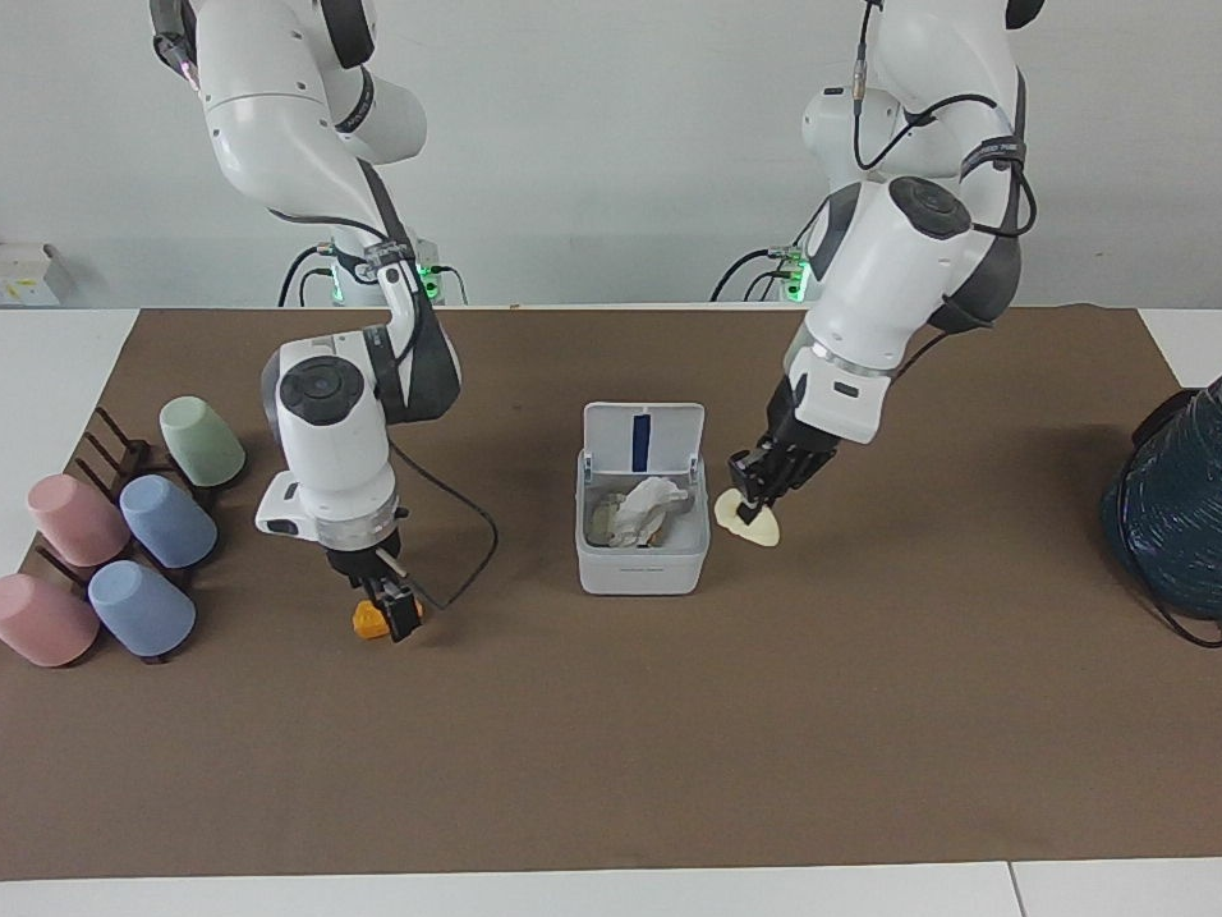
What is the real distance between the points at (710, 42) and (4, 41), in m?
1.333
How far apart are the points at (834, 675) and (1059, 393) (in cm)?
59.2
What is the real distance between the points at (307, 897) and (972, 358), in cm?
110.6
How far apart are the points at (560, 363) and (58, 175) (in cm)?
133.3
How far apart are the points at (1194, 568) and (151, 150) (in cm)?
199.0
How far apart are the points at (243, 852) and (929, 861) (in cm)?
68.8
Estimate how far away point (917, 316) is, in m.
0.608
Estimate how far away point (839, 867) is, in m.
0.786
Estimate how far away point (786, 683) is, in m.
0.896
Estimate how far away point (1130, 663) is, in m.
0.923
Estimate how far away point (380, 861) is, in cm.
78.1
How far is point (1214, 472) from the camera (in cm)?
83.9
